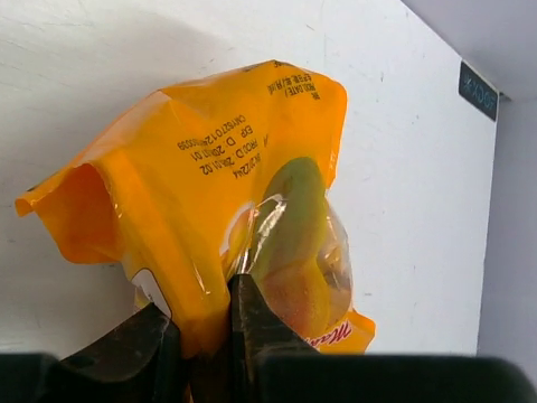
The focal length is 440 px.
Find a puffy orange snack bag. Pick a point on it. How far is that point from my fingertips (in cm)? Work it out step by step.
Where the fingertips would meet: at (214, 283), depth ≈ 14.9 cm
Puffy orange snack bag: at (200, 189), depth ≈ 11.9 cm
Ahead = object depth - fingertip depth = 11.9 - 14.9 = -3.0 cm
Right of the fingertips ≈ -0.3 cm
Down from the fingertips ≈ -2.9 cm
Straight-line distance = sqrt(ahead^2 + right^2 + down^2) = sqrt((-3.0)^2 + (-0.3)^2 + (-2.9)^2) = 4.2 cm
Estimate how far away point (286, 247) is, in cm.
15.6
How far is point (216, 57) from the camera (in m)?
0.23
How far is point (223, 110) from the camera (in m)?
0.14
